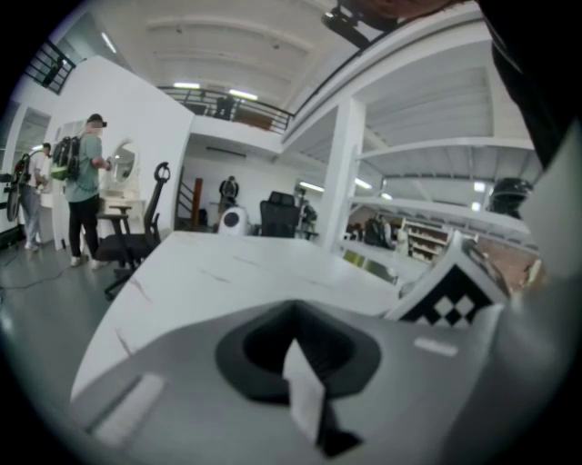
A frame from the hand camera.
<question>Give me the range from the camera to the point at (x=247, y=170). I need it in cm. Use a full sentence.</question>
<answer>Relative to the camera, the point at (x=247, y=170) sits at a depth of 389.6 cm.</answer>
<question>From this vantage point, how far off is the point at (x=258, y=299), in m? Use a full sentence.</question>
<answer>The point at (x=258, y=299) is at a depth of 0.247 m.</answer>
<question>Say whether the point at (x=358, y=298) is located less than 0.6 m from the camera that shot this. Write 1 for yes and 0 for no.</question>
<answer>1</answer>
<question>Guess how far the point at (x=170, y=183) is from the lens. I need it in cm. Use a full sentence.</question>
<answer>From the lens, the point at (x=170, y=183) is about 135.4 cm away.</answer>
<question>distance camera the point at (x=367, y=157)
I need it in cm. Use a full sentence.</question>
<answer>The depth of the point at (x=367, y=157) is 103.6 cm.</answer>
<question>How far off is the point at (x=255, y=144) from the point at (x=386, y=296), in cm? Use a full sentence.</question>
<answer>The actual distance between the point at (x=386, y=296) and the point at (x=255, y=144) is close to 355.6 cm.</answer>
